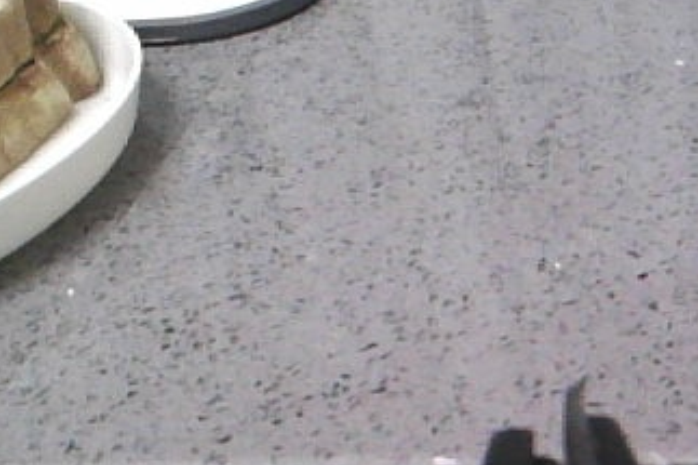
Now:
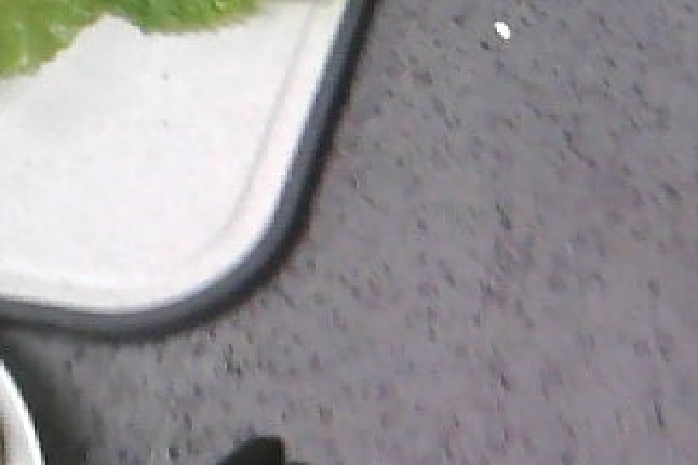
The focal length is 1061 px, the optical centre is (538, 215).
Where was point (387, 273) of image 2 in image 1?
out of view
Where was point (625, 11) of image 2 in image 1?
out of view
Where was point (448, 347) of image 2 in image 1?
[443, 17]
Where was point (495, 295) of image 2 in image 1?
out of view
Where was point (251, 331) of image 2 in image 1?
[294, 27]
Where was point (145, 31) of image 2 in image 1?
out of view
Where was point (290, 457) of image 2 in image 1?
on the gripper
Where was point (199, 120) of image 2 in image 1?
out of view
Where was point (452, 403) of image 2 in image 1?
[449, 34]
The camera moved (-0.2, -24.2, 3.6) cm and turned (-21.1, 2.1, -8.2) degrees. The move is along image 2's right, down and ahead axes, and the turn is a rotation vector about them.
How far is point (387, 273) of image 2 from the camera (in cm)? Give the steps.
In image 1: out of view, so can't triangulate
Depth by eye ≈ 30.3 cm
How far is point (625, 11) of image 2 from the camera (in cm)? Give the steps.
In image 1: out of view, so can't triangulate
Depth by eye ≈ 37.1 cm
